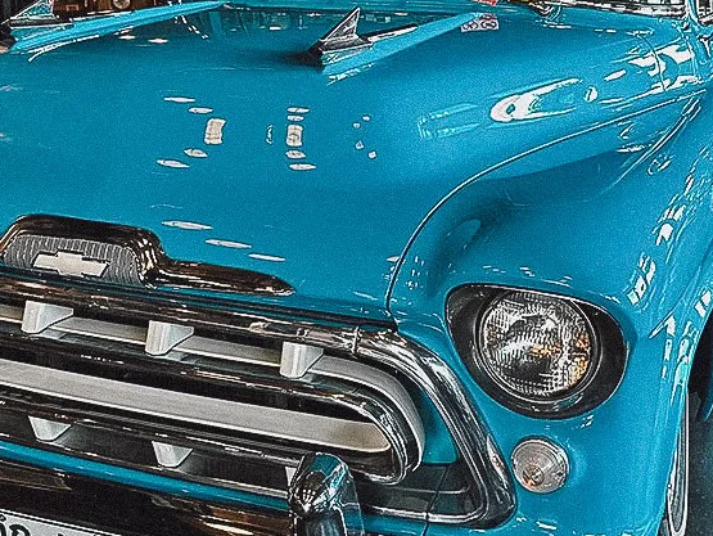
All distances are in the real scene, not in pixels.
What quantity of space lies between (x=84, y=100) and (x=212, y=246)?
0.40 m

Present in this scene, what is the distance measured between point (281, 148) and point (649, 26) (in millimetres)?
1252

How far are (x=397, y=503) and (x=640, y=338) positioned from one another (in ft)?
1.54

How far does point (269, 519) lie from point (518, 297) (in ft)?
1.76

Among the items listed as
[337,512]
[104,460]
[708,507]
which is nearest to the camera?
[337,512]

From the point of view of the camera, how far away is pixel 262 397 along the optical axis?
175cm

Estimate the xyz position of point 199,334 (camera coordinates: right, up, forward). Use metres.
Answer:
(-0.26, -0.11, 1.80)

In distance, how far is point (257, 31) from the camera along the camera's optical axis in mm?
2317

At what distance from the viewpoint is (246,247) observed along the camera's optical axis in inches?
66.5

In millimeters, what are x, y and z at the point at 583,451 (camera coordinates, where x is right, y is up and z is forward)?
(344, -276, 1611)

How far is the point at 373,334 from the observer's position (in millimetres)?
1614

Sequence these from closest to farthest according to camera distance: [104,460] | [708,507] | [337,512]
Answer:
[337,512] → [104,460] → [708,507]

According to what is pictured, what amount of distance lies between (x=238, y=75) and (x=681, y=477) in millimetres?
1127

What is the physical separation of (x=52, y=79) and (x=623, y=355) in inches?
44.3

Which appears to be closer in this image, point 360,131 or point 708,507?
point 360,131

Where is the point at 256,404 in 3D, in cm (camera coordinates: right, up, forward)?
(-16, -22, 176)

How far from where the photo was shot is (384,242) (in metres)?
1.63

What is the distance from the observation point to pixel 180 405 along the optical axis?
5.76ft

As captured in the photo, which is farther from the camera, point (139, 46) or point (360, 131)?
point (139, 46)

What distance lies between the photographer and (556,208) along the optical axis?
5.36ft

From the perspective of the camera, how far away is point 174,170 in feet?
5.75

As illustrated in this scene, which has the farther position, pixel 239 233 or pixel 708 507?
pixel 708 507

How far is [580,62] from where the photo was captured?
2.28 meters
